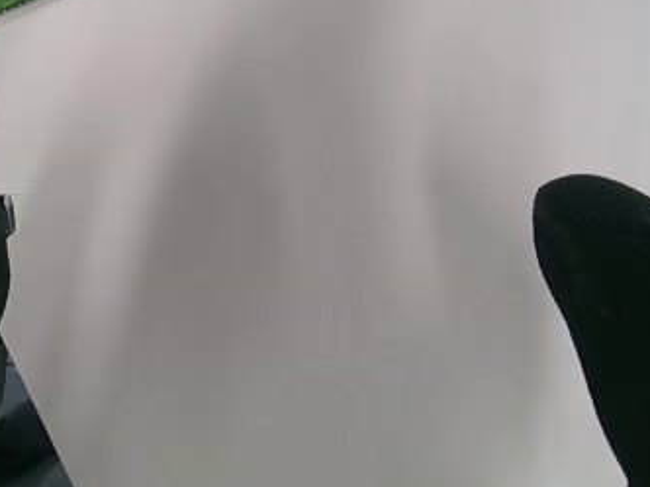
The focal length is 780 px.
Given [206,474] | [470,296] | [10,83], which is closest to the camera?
[206,474]

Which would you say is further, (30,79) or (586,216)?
(30,79)

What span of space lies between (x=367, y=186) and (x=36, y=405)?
8.2cm

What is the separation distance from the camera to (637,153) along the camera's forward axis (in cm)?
18.2

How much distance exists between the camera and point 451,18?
204mm

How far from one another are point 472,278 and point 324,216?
0.033 meters

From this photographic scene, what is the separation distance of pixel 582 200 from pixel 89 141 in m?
0.121

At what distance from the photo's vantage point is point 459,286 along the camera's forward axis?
16.3 cm

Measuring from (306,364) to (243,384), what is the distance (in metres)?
0.013

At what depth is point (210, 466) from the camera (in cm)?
14.1

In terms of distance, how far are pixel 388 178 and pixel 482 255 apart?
0.087 ft

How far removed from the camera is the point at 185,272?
0.529 feet

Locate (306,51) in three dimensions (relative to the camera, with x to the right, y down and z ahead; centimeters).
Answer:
(-0.5, -4.9, 19.5)

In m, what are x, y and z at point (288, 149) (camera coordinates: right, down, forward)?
(-0.009, -0.022, 0.179)

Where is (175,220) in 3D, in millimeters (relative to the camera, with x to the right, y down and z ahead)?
(-33, -5, 168)

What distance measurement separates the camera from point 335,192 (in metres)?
0.174

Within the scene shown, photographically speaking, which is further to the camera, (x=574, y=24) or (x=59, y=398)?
(x=574, y=24)

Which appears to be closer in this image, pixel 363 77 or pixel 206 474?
pixel 206 474

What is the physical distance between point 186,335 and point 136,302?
0.043 ft

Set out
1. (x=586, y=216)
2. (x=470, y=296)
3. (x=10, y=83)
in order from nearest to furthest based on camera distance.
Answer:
(x=586, y=216), (x=470, y=296), (x=10, y=83)

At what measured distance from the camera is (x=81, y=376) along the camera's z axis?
148 millimetres

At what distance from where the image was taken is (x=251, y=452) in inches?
5.63

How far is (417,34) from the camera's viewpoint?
0.200 meters
